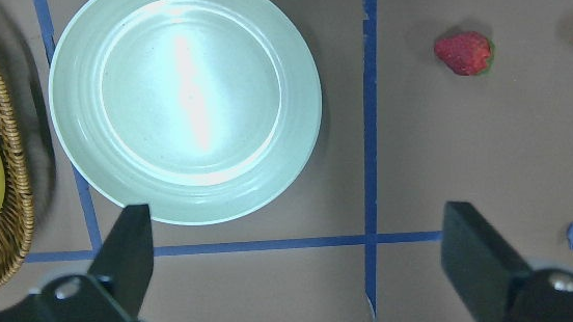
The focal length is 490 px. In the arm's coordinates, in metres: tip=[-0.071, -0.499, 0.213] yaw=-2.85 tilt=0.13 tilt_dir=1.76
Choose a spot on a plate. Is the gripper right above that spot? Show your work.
Plate: pixel (185, 91)
Going straight down, the gripper lands at: (286, 60)
Error right in the image: about -0.076 m
Error up in the image: about -0.026 m
Image right, in the arm's axes = (cos(yaw), sin(yaw)) = (cos(-2.85), sin(-2.85)) = (-0.958, -0.287)
Image up, in the arm's axes = (-sin(yaw), cos(yaw)) = (0.287, -0.958)
Move = error right * image right + error up * image up = -0.076 * (-0.958, -0.287) + (-0.026) * (0.287, -0.958) = (0.065, 0.047) m
New position = tip + move = (-0.071, -0.499) + (0.065, 0.047) = (-0.006, -0.452) m
Distance to move = sqrt(0.065^2 + 0.047^2) = 0.080 m
Lined up (within 0.02 m)? 0.080 >= 0.02, so no
